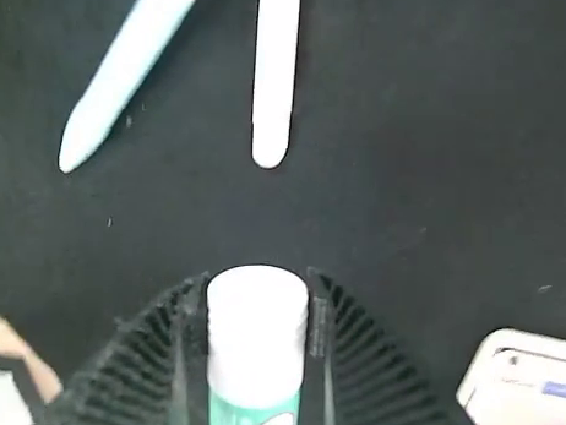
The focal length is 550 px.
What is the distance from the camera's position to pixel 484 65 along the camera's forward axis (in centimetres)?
19.7

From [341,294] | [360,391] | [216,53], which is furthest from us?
[216,53]

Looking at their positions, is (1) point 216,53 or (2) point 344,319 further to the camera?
(1) point 216,53

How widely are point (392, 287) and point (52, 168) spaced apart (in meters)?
0.134

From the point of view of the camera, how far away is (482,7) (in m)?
0.190

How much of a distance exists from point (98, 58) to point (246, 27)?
0.049m

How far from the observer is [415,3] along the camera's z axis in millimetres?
187

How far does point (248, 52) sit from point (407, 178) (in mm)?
74

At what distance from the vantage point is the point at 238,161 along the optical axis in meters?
0.197

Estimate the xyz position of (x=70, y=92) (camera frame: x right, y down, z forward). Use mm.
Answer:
(-69, -39, 182)

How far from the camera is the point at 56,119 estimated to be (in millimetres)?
185

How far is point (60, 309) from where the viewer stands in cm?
20.7

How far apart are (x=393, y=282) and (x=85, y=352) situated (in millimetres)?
123

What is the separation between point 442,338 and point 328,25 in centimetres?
13.7

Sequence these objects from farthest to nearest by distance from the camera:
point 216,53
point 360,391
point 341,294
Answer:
point 216,53 > point 341,294 > point 360,391

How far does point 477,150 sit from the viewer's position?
0.207 metres

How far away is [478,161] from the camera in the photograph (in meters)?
0.209

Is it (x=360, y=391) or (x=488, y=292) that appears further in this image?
(x=488, y=292)

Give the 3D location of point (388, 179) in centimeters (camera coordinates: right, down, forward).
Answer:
(4.0, -1.2, 20.7)

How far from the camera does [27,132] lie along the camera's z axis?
0.606 feet

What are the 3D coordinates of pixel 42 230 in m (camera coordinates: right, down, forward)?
(-0.084, 0.006, 0.196)

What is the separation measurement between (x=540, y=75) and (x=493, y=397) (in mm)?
143

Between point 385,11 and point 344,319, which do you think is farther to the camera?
point 385,11
